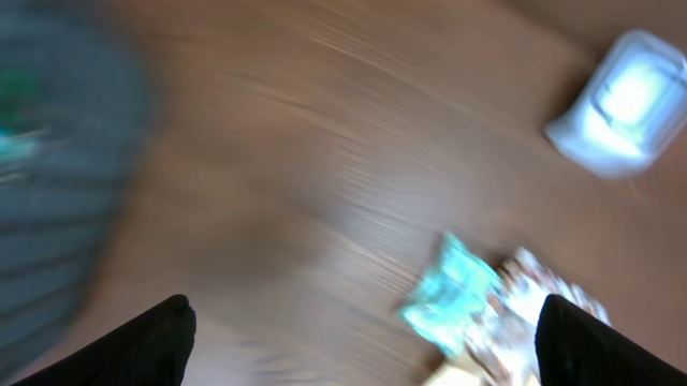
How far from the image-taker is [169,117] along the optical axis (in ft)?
1.382

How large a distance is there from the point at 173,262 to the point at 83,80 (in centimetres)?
22.8

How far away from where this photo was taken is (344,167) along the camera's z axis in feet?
1.434

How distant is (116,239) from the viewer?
0.407 meters

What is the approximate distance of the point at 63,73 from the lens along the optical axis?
0.386m

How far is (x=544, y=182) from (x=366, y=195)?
0.240 meters

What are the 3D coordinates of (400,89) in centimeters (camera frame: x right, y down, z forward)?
(7.3, -13.5, 45.0)

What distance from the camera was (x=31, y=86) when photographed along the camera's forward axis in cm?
38.1

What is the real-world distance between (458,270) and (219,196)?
0.300 m

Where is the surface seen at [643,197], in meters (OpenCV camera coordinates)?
(0.410, 0.005, 0.472)

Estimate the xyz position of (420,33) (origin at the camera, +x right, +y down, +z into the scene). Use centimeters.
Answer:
(10.0, -21.1, 45.7)

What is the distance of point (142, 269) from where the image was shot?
407 mm

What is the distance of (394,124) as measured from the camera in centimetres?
44.6

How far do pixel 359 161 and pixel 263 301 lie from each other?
0.207 m

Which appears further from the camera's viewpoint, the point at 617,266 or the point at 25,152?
the point at 617,266

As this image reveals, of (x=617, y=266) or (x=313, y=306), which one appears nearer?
(x=313, y=306)

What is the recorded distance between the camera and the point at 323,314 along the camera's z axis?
424 mm

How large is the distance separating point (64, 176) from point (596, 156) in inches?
24.64

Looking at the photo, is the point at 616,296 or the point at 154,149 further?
the point at 616,296

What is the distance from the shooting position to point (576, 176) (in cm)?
46.5

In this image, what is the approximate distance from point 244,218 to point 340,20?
0.918ft
